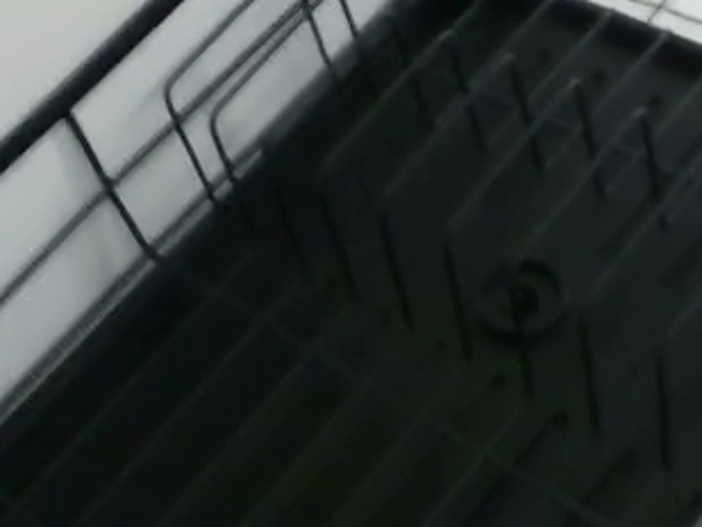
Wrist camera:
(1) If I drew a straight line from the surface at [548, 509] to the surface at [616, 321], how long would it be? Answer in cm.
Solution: 9.0
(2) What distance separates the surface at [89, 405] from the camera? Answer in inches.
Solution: 23.8
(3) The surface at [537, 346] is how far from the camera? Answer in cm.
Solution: 57.2
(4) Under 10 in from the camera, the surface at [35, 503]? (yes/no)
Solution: no
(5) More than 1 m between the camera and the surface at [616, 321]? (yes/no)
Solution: no
